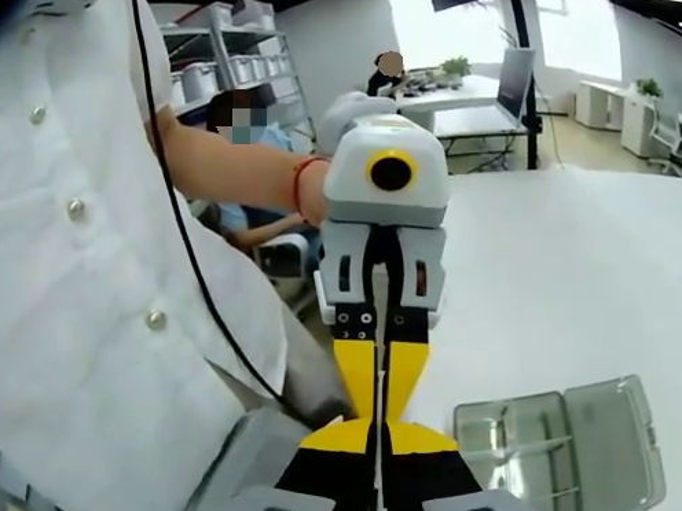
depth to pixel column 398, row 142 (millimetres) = 144
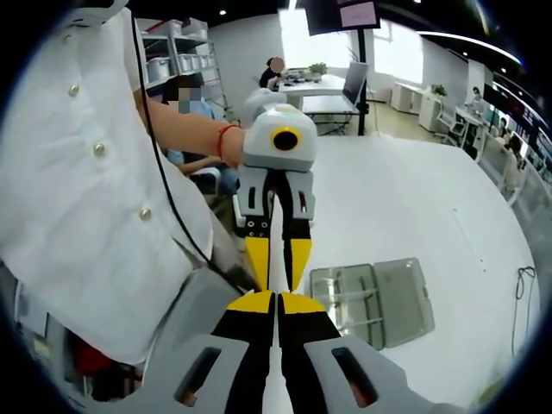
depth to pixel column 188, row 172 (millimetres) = 1020
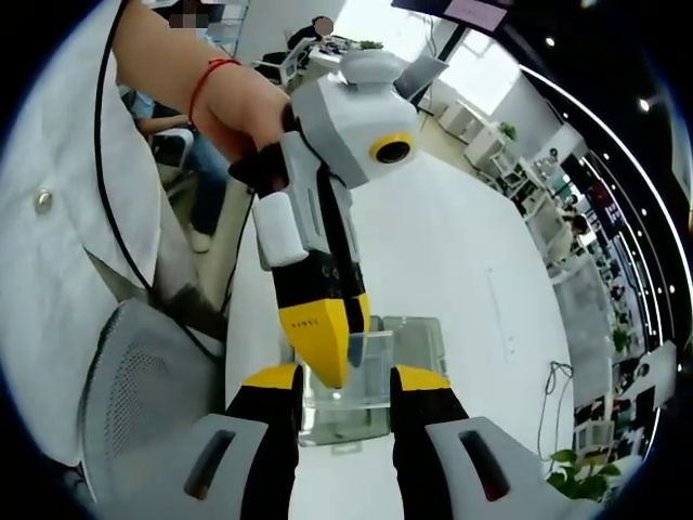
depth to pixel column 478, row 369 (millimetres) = 370
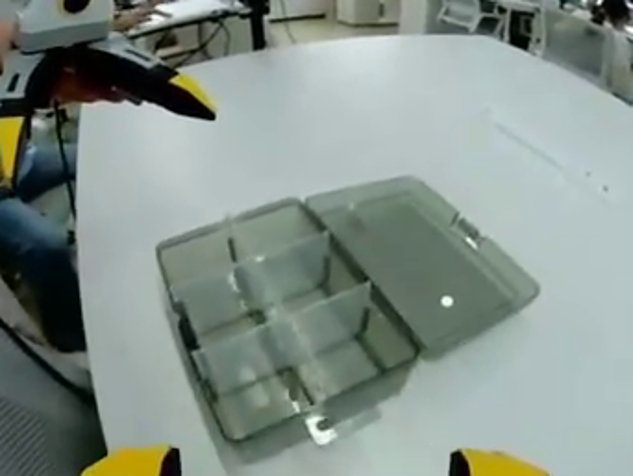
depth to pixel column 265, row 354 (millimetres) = 225
